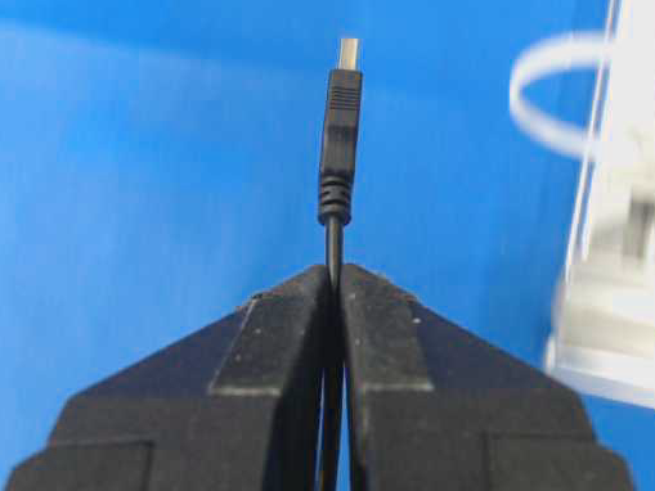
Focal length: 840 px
depth reading for the surface at [520, 456] (cm):
7.0
the surface at [617, 241] depth from viewpoint (cm):
21.3
nearer to lens (the surface at [568, 465] / the surface at [53, 242]):
surface at [568, 465]
depth to the surface at [644, 471] (cm):
21.7
which farther the surface at [426, 368] vs the surface at [547, 174]:
surface at [547, 174]
